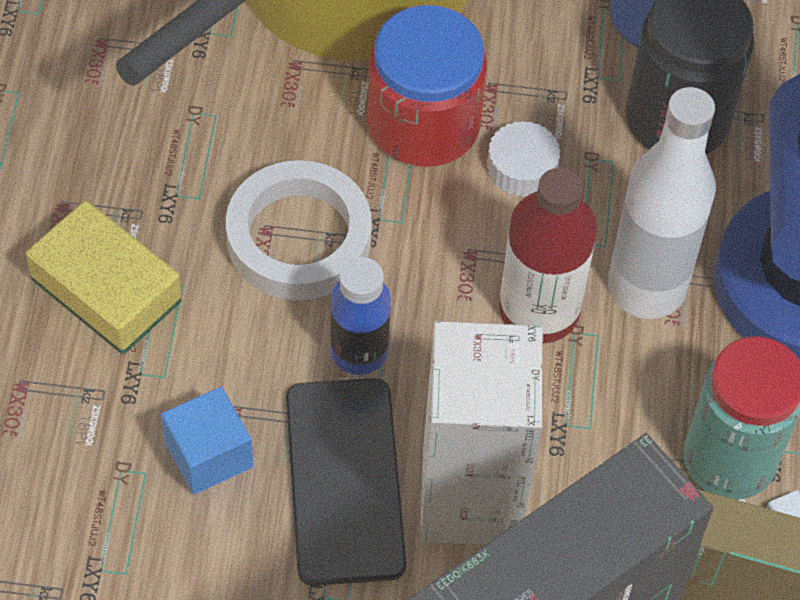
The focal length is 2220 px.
The sponge @ (104, 276) has a depth from the camera of 1.60 meters.
Judging by eye, the bottle @ (360, 317) is 1.55 meters from the camera.
Seen from the camera, of the point at (400, 158) and the jar @ (744, 418) the further one is the point at (400, 158).
The estimated distance from the jar @ (744, 418) to the bottle @ (360, 317) is 0.28 meters.
From where the picture was taken, the point at (231, 436) is about 1.53 meters away.
Judging by eye, the point at (370, 234) is 1.65 meters from the camera.
The scene depth at the point at (219, 321) is 1.63 meters.
The sponge @ (104, 276) and the point at (400, 158) sit about 0.25 meters from each other.
